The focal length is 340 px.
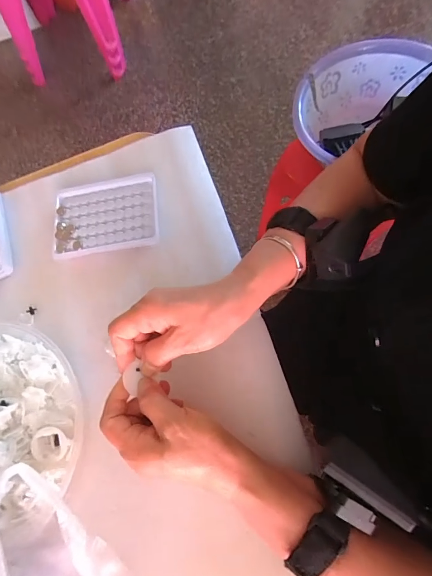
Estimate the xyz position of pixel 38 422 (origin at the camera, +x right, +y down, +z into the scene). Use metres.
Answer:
(-0.175, 0.134, 0.329)

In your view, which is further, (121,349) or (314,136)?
(314,136)

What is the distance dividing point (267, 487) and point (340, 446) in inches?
3.71

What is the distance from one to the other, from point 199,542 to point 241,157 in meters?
1.27

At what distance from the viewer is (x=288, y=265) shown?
1.020 ft

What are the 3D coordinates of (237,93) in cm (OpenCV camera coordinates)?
(8.9, -80.2, 146.9)

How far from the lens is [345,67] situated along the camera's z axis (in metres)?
0.70

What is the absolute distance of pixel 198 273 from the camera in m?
0.38

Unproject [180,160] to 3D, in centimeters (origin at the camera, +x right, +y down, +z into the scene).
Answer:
(-4.6, -16.1, 44.7)

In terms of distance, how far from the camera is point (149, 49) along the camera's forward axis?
1542 mm

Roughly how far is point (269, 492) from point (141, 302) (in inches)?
6.97

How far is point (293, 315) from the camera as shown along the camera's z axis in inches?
17.11

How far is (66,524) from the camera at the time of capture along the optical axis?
20.8cm

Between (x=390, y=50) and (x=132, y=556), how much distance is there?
89.6 cm

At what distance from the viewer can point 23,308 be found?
399 millimetres

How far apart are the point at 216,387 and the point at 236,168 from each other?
43.68 inches

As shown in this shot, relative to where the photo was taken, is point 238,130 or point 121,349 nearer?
point 121,349

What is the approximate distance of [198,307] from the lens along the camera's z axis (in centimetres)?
27.5

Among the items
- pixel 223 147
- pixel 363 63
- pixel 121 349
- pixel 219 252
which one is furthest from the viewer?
pixel 223 147

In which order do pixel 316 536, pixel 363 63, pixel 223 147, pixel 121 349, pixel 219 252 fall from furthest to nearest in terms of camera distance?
pixel 223 147, pixel 363 63, pixel 219 252, pixel 121 349, pixel 316 536

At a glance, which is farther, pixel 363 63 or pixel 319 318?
pixel 363 63

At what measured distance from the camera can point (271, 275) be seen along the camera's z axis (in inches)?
11.86

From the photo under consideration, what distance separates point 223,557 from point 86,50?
6.092ft
